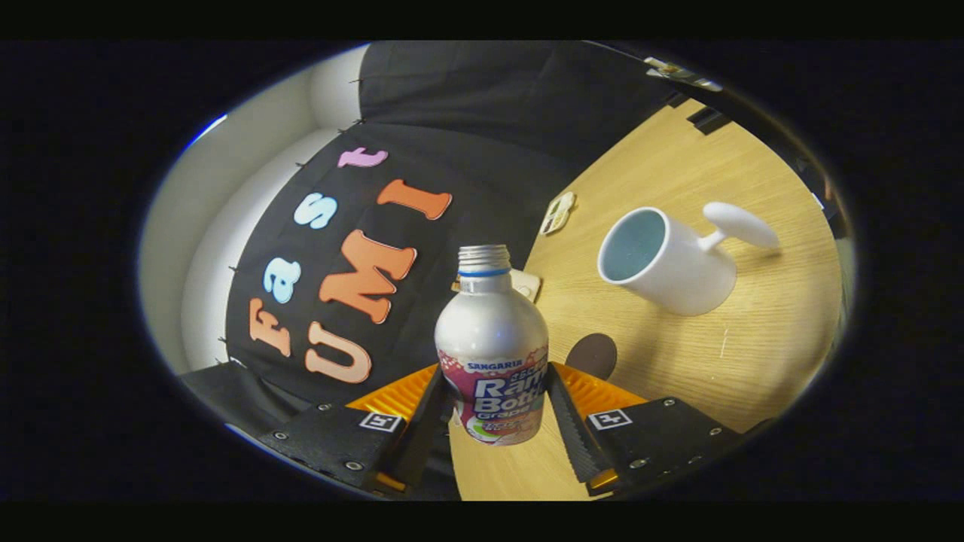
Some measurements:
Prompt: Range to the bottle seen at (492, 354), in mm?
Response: Somewhere near 103 mm.

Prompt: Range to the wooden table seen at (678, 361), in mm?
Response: Somewhere near 137 mm.

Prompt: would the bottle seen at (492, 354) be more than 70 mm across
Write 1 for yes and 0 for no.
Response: 0

